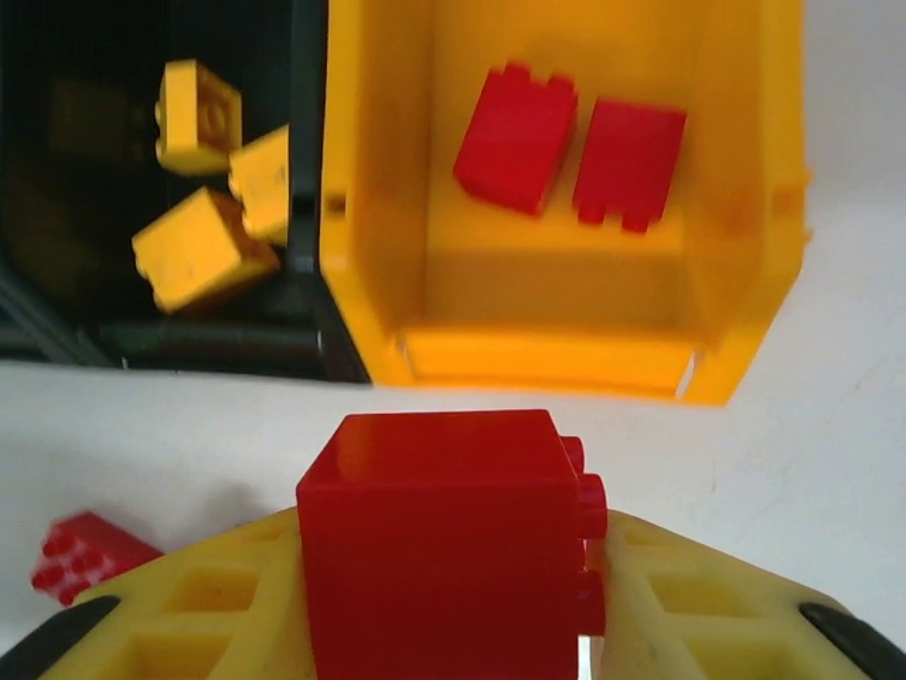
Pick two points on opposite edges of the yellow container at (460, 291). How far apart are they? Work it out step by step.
Actual size ~ 12.0 cm
Edge pixels: (323, 201), (803, 201)
Size in the image = 803 - 323 = 480 px
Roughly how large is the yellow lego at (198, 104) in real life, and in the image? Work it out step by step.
Actual size ~ 4.4 cm
Edge pixels: (198, 64), (198, 174)
Size in the image = 174 - 64 = 110 px
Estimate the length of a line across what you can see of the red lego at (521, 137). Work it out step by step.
Actual size ~ 3.4 cm
Edge pixels: (471, 119), (564, 153)
Size in the image = sqrt((564 - 471)**2 + (153 - 119)**2) = 99 px
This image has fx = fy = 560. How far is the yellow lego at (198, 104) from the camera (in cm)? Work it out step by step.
Depth = focal length * actual size / size in the image = 560 * 4.4 / 110 = 22.4 cm
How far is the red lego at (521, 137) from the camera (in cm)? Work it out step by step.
Depth = focal length * actual size / size in the image = 560 * 3.4 / 99 = 19.2 cm
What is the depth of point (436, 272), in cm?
22.4
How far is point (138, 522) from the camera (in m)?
0.262
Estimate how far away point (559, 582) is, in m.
0.074
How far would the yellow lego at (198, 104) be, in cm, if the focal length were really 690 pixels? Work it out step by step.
Depth = focal length * actual size / size in the image = 690 * 4.4 / 110 = 27.6 cm
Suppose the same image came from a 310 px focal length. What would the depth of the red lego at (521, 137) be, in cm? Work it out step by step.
Depth = focal length * actual size / size in the image = 310 * 3.4 / 99 = 10.6 cm
